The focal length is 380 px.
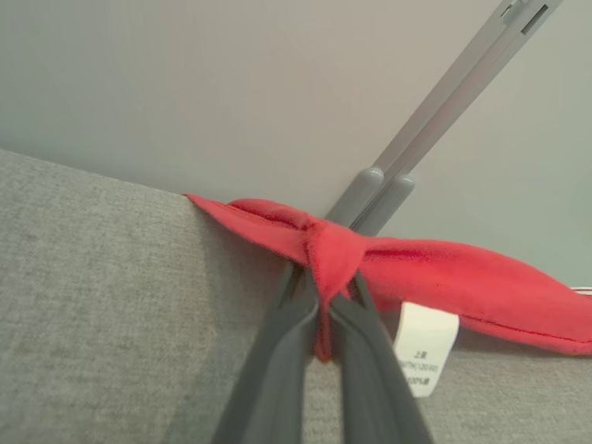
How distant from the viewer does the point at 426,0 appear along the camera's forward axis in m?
0.372

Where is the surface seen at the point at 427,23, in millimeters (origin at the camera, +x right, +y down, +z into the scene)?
(139, -209, 393)

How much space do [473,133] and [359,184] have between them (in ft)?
0.556

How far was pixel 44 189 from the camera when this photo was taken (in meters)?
0.116

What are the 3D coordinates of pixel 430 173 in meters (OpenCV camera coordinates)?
(0.204, -0.074, 0.563)

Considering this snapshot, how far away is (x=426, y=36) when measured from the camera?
40.2 cm

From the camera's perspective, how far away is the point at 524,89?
0.467 meters

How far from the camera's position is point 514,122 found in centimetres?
49.8

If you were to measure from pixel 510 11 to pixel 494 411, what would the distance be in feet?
1.398

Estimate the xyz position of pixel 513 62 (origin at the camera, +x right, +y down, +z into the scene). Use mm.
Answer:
(261, -192, 441)

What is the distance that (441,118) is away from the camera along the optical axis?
48.8cm

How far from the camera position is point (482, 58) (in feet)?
1.414

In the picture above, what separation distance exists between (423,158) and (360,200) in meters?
0.108

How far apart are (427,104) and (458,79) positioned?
0.045 metres

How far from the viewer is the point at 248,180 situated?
452mm

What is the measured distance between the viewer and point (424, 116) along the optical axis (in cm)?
48.4

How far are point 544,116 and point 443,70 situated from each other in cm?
17.1
